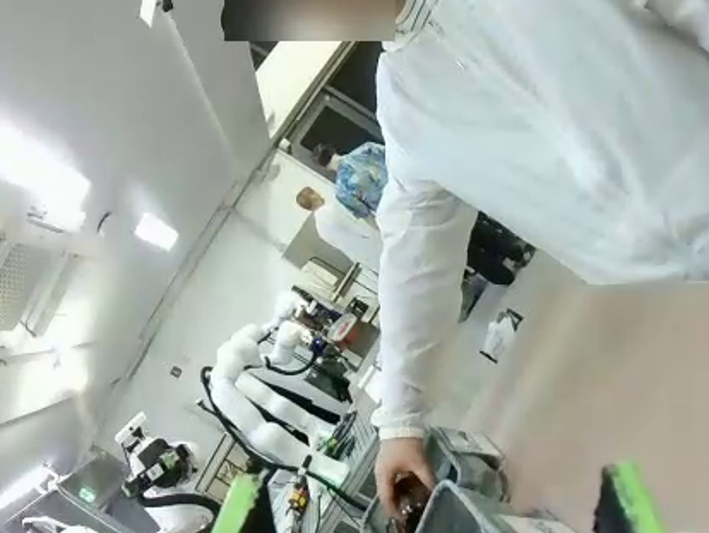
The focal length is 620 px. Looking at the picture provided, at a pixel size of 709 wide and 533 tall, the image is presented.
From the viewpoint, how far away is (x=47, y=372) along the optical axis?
4.120 meters

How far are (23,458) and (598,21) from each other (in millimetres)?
5110

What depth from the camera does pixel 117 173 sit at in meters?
3.629

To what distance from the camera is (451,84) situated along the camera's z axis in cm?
71.9

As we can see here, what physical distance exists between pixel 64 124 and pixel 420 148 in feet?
8.418

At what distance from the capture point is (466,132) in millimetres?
748

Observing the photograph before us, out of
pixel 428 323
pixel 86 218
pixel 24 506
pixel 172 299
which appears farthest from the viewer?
pixel 172 299

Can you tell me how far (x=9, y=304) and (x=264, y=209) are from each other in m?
3.039

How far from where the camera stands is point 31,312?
3.454 m

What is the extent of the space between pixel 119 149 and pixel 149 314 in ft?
8.464

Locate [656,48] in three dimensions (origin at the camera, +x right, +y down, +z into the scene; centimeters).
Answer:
(31.6, -23.9, 57.7)

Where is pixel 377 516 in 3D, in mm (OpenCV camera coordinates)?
(34, 434, 1014)

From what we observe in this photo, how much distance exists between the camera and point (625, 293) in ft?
2.487

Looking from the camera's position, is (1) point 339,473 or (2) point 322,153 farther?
(2) point 322,153

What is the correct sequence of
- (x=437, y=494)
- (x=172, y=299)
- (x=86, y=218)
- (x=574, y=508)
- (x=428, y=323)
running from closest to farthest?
1. (x=574, y=508)
2. (x=437, y=494)
3. (x=428, y=323)
4. (x=86, y=218)
5. (x=172, y=299)

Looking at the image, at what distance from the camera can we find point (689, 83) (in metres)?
0.583

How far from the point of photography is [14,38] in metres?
2.079

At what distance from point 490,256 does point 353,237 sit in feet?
3.897

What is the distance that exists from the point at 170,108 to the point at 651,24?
3630mm

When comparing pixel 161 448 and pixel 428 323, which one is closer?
pixel 428 323

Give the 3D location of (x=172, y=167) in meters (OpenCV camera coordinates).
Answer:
(-1.343, -0.731, 4.365)

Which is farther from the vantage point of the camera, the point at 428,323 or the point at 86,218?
the point at 86,218

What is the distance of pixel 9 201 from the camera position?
266.4cm
